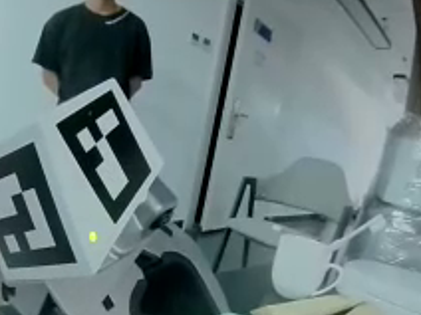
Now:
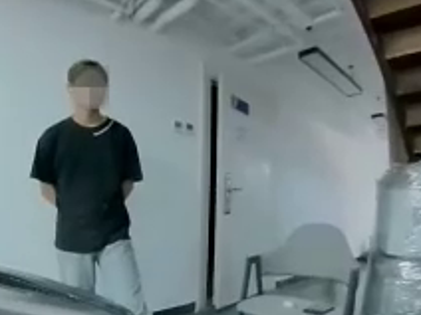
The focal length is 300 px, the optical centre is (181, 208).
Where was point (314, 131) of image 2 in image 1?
[334, 79]
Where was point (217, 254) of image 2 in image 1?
[213, 177]
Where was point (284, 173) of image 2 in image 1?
[294, 111]
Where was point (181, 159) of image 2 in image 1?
[192, 73]
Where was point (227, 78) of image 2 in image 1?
[254, 0]
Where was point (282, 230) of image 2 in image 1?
[283, 160]
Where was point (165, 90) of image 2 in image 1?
out of view
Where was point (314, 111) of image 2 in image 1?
[337, 56]
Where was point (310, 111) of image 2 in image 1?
[333, 55]
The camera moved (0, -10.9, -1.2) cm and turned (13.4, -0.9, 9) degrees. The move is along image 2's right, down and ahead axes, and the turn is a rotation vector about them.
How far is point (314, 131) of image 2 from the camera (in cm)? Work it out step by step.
Same point in image 1: (334, 79)
Lens distortion: too large to triangulate
Depth by eye ≈ 343.7 cm
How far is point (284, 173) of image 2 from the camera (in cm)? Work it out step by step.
Same point in image 1: (294, 111)
Lens distortion: too large to triangulate
Depth by eye ≈ 309.8 cm
